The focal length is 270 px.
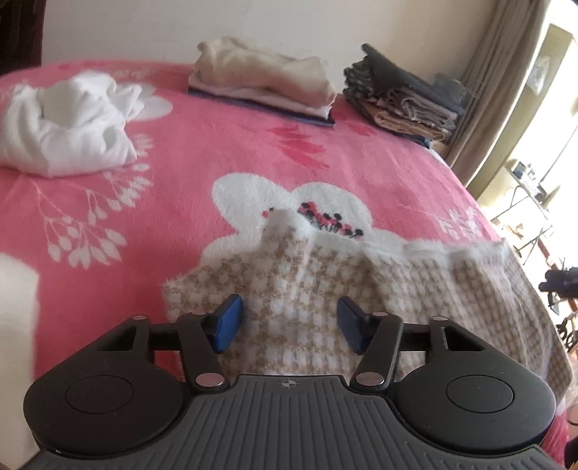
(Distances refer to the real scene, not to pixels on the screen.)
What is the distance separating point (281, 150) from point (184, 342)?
0.33 m

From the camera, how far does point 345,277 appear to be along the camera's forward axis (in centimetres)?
16.8

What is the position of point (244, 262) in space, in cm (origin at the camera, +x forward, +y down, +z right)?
(18.1, 1.7, -3.0)

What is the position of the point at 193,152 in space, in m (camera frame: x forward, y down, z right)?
(0.295, -0.100, -0.113)

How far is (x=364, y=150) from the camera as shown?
458mm

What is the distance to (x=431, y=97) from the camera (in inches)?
19.33

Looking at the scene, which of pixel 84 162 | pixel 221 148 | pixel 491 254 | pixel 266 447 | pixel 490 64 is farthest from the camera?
pixel 490 64

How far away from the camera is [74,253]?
6.31 inches

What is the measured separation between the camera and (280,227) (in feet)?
0.55

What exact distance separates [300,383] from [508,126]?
190.5 centimetres

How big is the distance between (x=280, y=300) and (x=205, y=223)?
0.389 ft

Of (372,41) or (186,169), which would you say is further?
(372,41)

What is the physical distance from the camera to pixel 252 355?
13.3 cm

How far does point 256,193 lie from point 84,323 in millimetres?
207

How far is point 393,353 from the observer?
0.07m

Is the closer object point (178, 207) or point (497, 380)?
point (497, 380)

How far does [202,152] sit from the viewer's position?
0.986ft

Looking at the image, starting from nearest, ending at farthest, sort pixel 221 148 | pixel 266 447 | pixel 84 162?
pixel 266 447, pixel 84 162, pixel 221 148

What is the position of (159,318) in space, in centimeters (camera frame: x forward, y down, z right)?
(15.9, 5.4, -8.6)

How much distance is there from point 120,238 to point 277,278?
0.14 meters

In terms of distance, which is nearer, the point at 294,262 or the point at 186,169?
the point at 294,262

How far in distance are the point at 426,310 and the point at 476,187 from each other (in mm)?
1830

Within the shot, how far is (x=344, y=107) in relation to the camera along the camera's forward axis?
0.60 m
